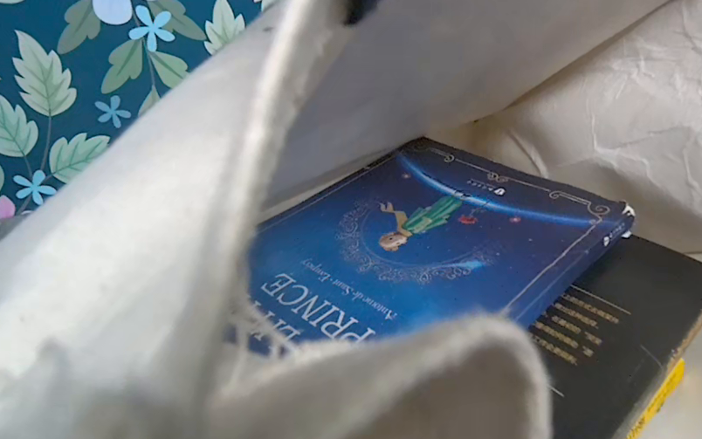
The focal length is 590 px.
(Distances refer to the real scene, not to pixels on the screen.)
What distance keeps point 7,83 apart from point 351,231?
416 millimetres

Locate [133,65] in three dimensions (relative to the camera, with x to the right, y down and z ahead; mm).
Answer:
(-195, -133, 567)

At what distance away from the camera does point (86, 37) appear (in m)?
0.551

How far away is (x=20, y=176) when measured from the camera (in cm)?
59.1

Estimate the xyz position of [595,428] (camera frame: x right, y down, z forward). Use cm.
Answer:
(8.4, 6.7, 19.2)

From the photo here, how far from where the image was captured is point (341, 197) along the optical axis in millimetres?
314

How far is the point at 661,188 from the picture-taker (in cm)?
25.3

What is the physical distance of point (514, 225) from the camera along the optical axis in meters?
0.267

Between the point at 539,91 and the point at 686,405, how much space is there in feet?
0.527

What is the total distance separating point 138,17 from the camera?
551 millimetres

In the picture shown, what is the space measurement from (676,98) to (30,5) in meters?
0.514

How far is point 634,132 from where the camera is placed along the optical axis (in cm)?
26.2

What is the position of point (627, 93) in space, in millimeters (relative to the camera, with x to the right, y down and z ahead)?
(132, -56, 264)

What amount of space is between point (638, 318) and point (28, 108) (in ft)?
1.780

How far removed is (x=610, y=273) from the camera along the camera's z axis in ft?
0.790

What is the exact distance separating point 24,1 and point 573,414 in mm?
535

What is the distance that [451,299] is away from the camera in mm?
236
